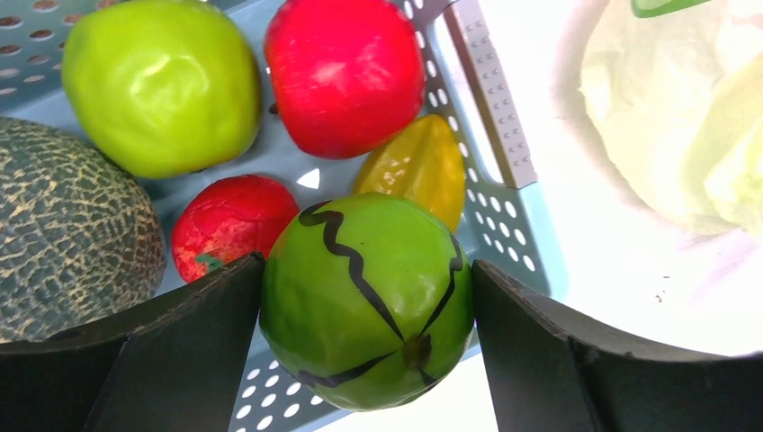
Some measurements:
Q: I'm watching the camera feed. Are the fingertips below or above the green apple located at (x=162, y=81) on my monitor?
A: below
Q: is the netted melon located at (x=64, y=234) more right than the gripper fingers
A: no
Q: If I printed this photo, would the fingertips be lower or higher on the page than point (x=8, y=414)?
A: higher
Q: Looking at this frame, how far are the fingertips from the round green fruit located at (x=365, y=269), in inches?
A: around 1.4 in
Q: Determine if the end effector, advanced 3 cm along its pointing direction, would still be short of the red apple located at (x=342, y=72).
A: yes
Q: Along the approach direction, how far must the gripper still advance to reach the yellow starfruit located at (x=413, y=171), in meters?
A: around 0.059 m
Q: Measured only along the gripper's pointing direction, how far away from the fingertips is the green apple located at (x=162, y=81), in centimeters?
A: around 5.3 cm
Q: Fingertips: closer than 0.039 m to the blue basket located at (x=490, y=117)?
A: no
